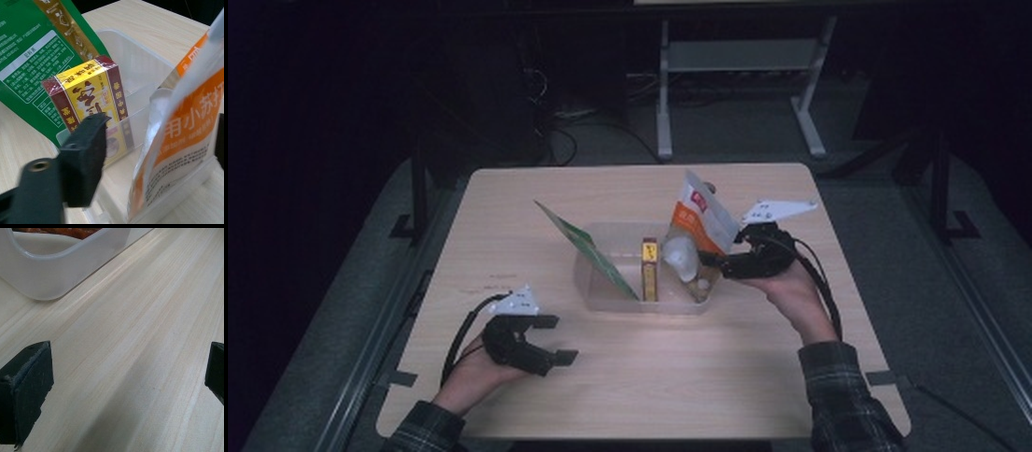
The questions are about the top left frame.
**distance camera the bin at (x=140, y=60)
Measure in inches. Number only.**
10.3

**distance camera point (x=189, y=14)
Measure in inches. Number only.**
52.2

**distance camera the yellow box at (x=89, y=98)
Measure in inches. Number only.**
6.6

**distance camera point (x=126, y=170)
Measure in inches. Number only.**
9.3

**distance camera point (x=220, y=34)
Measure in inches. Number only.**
3.5

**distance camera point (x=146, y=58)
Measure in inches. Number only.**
9.7

